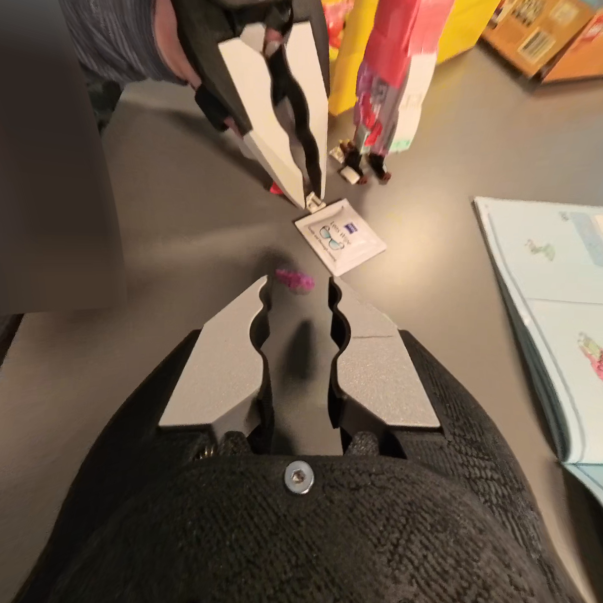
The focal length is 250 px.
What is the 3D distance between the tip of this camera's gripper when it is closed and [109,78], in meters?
0.240

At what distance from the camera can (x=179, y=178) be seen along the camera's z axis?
8.27 inches

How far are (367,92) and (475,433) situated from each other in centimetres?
21.6

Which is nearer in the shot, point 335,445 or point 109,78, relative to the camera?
point 335,445

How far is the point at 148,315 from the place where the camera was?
160 mm

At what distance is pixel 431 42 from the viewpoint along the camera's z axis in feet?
0.455

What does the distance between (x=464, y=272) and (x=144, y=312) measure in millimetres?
227

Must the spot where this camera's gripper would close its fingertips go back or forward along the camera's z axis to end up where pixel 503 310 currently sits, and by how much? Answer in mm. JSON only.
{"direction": "forward", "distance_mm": 26}

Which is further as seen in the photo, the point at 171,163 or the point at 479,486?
the point at 171,163

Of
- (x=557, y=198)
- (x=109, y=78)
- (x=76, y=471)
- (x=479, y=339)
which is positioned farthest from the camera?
(x=557, y=198)

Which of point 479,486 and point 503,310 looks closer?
point 479,486

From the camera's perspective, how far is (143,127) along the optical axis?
232mm

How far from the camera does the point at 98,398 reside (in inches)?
5.47

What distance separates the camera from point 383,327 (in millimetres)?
95

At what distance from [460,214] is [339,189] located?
0.104m

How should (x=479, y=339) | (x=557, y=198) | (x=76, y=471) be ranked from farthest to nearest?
(x=557, y=198), (x=479, y=339), (x=76, y=471)

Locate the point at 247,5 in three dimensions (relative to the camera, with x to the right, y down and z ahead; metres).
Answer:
(-0.029, -0.158, 0.135)

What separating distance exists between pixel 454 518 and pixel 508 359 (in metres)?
0.161

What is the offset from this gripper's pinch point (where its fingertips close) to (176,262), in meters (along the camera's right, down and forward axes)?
(-0.088, -0.014, 0.024)

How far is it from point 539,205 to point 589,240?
47mm

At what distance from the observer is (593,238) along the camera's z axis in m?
0.211

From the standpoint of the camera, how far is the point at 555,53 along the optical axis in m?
0.278

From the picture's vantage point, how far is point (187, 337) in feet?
0.300

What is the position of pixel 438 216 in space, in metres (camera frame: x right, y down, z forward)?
(0.114, -0.071, 0.211)

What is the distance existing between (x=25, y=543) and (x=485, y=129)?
45.4 cm

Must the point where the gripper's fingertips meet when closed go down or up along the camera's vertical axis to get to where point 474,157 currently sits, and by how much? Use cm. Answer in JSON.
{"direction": "up", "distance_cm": 12.7}

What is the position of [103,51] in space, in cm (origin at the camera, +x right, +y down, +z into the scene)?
(-14.2, -17.9, 18.2)
